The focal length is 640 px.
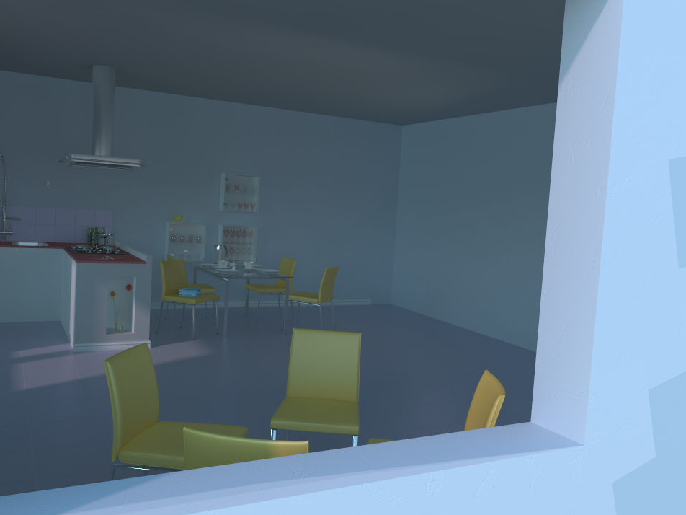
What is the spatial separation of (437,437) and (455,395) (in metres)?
3.04

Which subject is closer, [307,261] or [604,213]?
[604,213]

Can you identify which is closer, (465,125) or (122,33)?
(122,33)

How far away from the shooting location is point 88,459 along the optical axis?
125 inches

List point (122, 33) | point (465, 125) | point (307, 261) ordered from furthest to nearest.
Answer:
point (307, 261)
point (465, 125)
point (122, 33)

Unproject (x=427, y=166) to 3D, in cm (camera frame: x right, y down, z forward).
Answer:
(110, -117, 826)

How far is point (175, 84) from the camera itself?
6743mm

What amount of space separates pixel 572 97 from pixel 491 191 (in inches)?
212

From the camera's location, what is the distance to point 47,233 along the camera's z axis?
22.6 feet

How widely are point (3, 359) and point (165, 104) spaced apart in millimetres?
3556

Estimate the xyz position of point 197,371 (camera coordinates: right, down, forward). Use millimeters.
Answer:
(-1114, 871, 4890)

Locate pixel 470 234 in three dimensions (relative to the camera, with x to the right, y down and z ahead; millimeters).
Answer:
(1475, -264, 7405)

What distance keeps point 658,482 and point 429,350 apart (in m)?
4.26

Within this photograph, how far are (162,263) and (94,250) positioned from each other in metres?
0.66

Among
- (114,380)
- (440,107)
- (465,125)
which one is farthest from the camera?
(465,125)

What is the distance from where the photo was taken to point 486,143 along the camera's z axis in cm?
726

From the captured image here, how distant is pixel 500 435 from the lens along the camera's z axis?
1779mm

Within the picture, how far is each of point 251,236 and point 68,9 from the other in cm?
393

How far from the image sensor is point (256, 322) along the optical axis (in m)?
6.99

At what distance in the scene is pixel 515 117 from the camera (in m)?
6.89

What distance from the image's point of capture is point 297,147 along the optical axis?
26.8ft

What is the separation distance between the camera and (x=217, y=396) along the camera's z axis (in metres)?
4.31

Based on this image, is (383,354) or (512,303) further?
(512,303)
